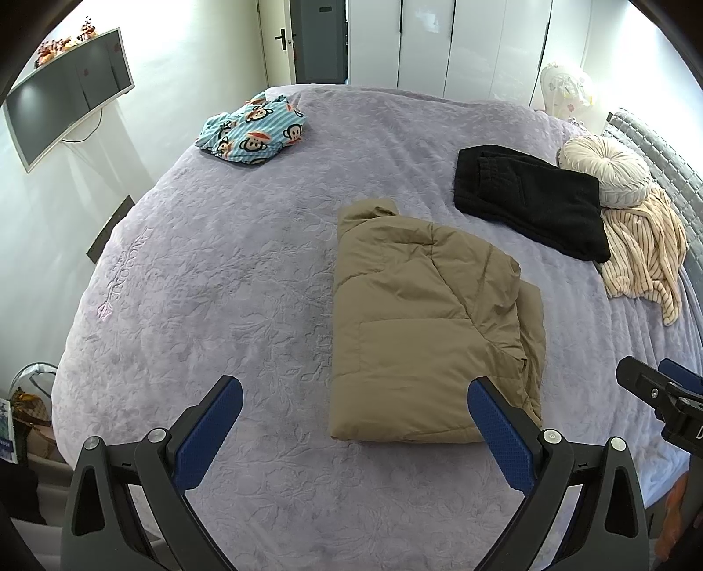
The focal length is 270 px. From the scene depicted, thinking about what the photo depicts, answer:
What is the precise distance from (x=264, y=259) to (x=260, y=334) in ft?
0.49

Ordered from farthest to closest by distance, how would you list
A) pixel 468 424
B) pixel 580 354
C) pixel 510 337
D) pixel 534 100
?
pixel 534 100 > pixel 580 354 > pixel 510 337 > pixel 468 424

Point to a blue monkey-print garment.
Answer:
[254, 131]

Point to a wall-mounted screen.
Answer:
(65, 88)

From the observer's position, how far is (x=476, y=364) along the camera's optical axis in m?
0.28

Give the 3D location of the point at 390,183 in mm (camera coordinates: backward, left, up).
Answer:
(-641, -93, 296)

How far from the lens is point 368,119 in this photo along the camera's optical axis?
0.81 m

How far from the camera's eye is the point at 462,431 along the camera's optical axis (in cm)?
25.6

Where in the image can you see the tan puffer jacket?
[422, 324]

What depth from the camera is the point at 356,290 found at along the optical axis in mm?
349

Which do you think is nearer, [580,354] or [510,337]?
[510,337]

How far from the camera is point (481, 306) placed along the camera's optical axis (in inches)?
12.60

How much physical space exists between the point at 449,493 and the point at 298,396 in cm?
25.9

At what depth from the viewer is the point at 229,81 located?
1.23 meters

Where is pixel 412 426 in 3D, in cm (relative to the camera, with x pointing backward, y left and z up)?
(-25.9, -6.1, -13.1)

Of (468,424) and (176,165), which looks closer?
(468,424)

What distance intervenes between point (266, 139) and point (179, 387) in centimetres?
66.7

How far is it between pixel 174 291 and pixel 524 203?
0.82 metres

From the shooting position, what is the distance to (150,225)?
0.54 m

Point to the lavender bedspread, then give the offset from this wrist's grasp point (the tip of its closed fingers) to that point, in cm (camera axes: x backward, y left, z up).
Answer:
[219,286], offset (-32.8, 24.6, 6.1)

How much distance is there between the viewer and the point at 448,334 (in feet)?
0.99
